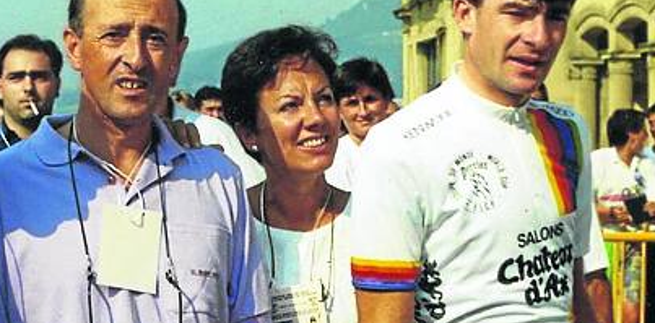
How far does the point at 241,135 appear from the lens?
5096 mm

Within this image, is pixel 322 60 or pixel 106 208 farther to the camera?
pixel 322 60

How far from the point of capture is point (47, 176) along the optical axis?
420 cm

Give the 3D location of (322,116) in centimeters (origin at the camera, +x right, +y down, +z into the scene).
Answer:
(-1, -13, 490)

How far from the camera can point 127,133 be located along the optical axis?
14.0ft

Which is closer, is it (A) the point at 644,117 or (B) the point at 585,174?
(B) the point at 585,174

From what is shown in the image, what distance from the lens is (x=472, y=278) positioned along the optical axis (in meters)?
4.13

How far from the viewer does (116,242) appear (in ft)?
13.5

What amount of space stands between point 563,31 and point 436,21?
4097 cm

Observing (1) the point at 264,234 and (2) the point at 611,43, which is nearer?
(1) the point at 264,234

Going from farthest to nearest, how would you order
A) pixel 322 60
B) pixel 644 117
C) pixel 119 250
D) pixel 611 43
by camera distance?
1. pixel 611 43
2. pixel 644 117
3. pixel 322 60
4. pixel 119 250

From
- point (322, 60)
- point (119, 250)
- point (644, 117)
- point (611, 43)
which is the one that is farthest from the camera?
point (611, 43)

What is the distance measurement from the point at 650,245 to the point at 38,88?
5502mm

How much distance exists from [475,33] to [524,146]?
0.32 metres

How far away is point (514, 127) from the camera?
170 inches

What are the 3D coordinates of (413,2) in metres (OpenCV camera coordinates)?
(2.48, -4.58, 48.19)

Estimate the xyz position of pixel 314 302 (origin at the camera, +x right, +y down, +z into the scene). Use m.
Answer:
(-0.04, 0.40, 4.73)

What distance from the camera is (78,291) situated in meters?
4.08

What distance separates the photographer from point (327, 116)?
4911mm

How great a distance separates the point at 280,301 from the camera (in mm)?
4718

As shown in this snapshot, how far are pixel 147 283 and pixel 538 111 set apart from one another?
1139mm

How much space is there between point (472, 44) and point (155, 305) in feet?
3.45

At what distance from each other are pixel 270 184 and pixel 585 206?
0.98 m
